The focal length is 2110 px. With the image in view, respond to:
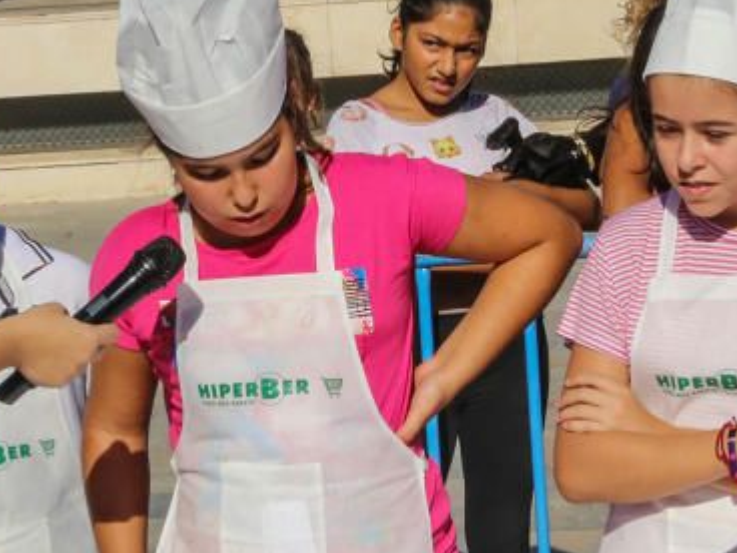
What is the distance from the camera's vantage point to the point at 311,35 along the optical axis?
13153 millimetres

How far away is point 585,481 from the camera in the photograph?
2980 mm

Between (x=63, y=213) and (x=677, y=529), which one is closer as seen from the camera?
(x=677, y=529)

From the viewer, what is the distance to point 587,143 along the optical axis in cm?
506

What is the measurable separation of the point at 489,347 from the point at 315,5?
33.4 ft

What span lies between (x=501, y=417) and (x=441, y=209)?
4.19ft

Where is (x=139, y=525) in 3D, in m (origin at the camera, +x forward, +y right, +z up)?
(3.22, -0.35, -0.38)

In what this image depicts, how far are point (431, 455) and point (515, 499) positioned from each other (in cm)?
25

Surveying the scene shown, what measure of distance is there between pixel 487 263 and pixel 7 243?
87cm

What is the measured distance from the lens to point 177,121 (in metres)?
3.02

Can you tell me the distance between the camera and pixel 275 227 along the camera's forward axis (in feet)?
10.4

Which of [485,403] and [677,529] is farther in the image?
[485,403]

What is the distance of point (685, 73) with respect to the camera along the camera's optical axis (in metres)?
3.10

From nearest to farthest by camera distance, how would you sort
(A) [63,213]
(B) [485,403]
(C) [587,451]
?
1. (C) [587,451]
2. (B) [485,403]
3. (A) [63,213]

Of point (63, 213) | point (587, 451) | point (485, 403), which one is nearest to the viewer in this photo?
point (587, 451)

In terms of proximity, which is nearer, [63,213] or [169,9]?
[169,9]

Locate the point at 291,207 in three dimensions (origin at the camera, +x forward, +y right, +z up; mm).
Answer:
(3183, -116, 104)

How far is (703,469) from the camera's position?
2.91 m

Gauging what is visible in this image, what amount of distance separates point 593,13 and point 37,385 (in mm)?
10601

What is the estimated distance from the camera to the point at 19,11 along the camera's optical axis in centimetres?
1350

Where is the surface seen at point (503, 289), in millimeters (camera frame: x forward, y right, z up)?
(3317, 210, -21)

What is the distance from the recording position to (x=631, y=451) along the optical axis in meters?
2.96

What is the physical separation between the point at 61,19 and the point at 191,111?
1056 centimetres
